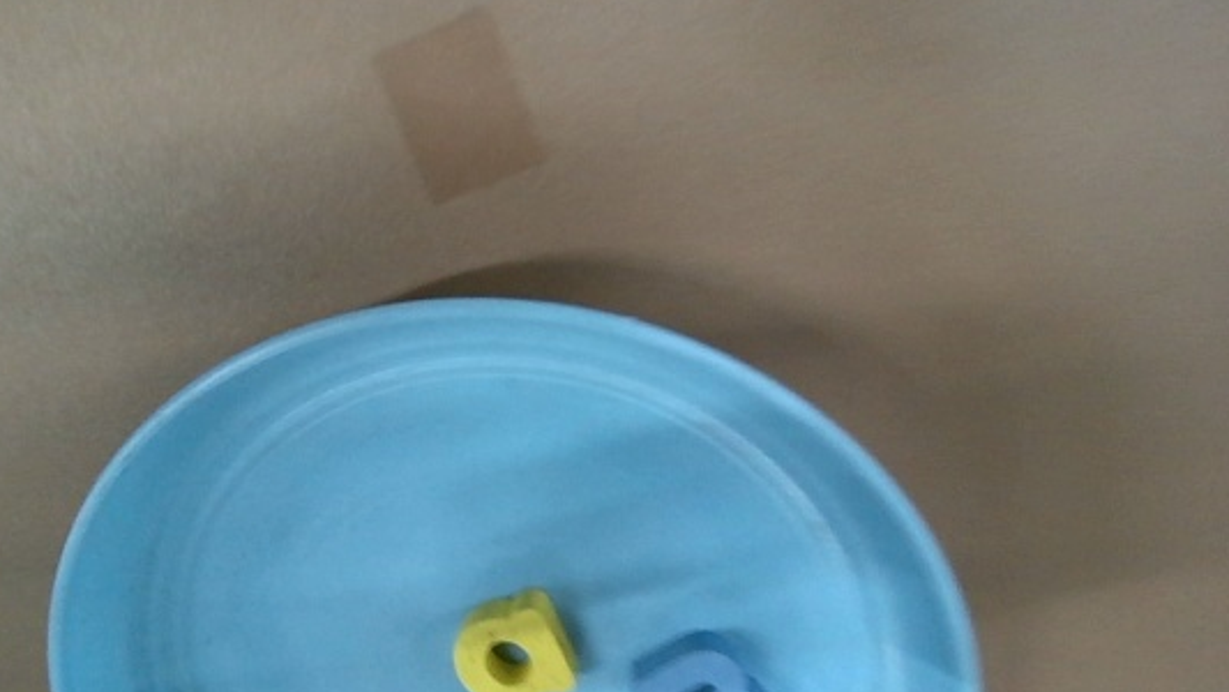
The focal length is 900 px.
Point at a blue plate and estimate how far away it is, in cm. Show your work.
Location: (254, 457)
Edges: (49, 632), (971, 632)
Apparent span = 971 - 49 = 922 px
Real span ≈ 18.7 cm
Distance = focal length · real span / apparent span = 900 · 18.7 / 922 = 18.3 cm
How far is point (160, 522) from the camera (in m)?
0.189
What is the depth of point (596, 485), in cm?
19.0
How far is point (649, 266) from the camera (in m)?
0.175
